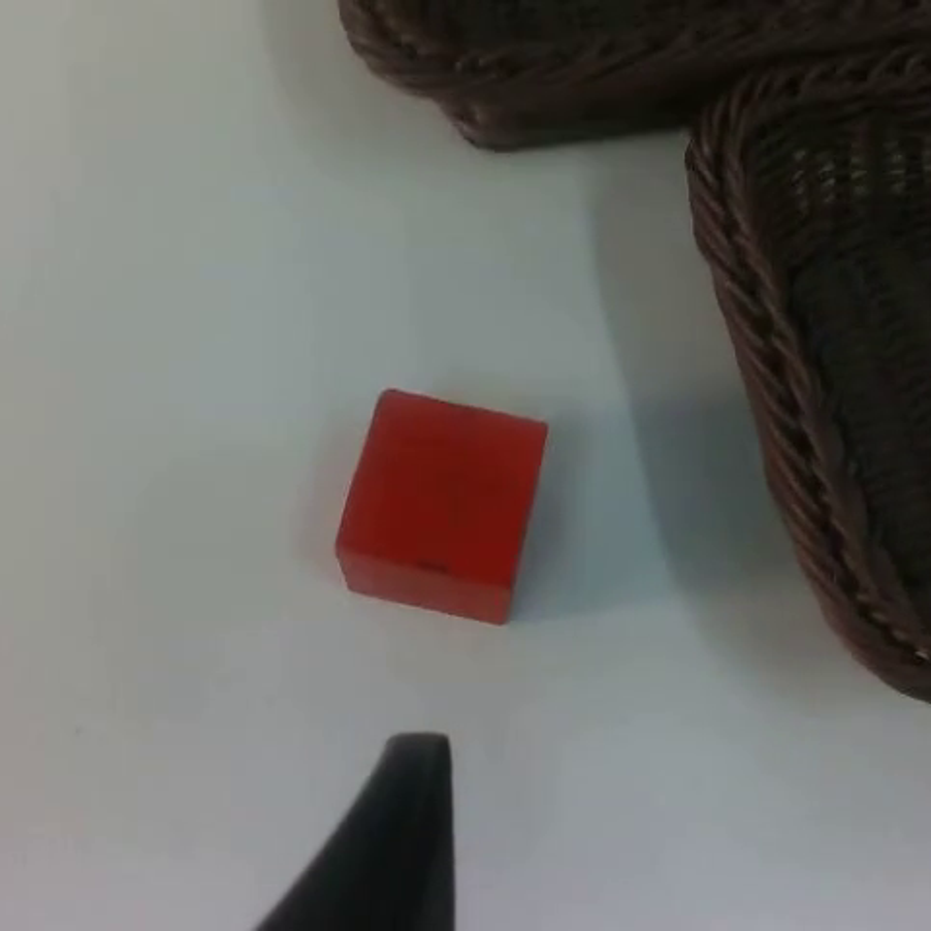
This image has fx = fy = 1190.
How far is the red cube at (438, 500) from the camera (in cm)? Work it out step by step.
Actual size ≈ 5.9 cm
Endpoints: (416, 604), (460, 405)
Apparent size = √((460 - 416)² + (604 - 405)²) = 204 px
Depth = focal length · actual size / apparent size = 1190 · 5.9 / 204 = 34.4 cm
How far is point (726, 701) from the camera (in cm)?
34.7
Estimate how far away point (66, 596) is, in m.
0.354
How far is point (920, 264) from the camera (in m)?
0.381
